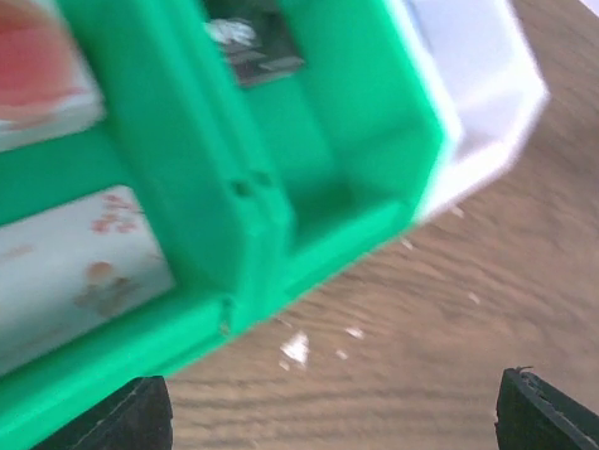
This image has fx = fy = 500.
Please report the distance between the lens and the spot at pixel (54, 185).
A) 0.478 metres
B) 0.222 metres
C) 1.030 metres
B) 0.222 metres
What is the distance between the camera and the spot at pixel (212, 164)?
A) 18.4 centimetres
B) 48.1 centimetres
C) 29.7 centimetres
A) 18.4 centimetres
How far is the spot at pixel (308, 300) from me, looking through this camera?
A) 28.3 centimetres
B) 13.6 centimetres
A) 28.3 centimetres
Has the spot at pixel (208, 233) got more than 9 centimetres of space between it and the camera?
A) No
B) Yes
B) Yes
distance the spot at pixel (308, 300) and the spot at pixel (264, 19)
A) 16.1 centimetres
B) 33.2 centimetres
A) 16.1 centimetres
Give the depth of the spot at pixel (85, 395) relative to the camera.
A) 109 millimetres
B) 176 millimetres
B) 176 millimetres
